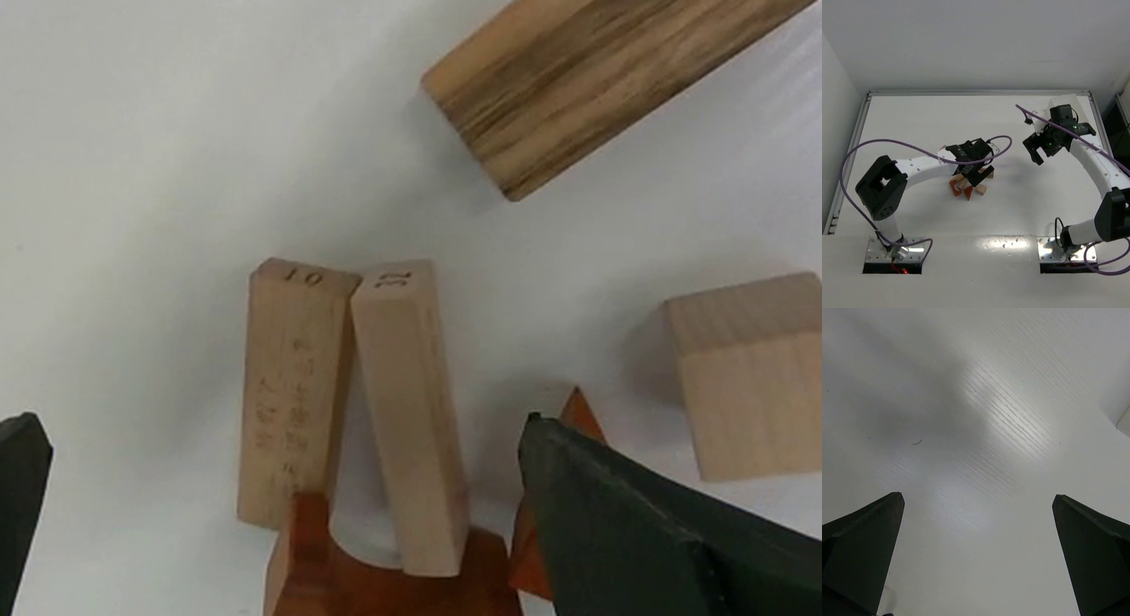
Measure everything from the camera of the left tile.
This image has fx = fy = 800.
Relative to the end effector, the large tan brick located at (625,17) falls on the right.
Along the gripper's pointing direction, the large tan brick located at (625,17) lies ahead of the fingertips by 4.3cm.
